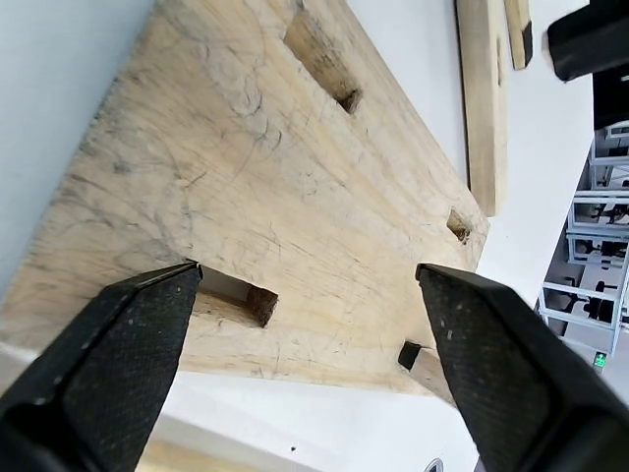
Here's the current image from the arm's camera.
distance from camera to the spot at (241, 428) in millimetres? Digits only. 125
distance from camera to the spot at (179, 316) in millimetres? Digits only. 81
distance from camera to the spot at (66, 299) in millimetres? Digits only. 73
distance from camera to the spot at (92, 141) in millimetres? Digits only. 72
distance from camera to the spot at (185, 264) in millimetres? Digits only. 87
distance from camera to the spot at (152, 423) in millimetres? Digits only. 72
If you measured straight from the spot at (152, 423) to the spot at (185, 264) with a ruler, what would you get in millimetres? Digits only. 41
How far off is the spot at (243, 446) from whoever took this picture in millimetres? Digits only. 128
